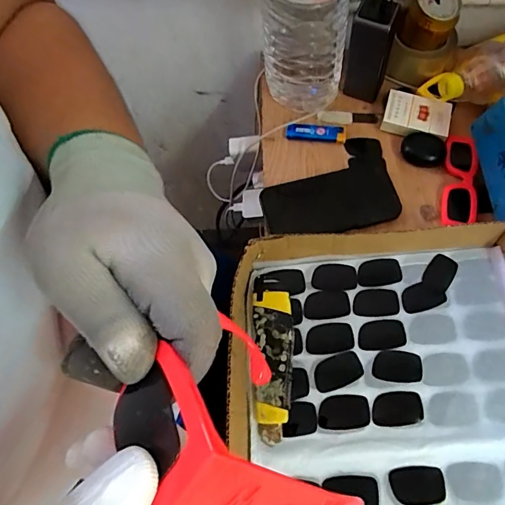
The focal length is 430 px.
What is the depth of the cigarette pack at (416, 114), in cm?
59.2
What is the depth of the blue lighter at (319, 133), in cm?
58.6
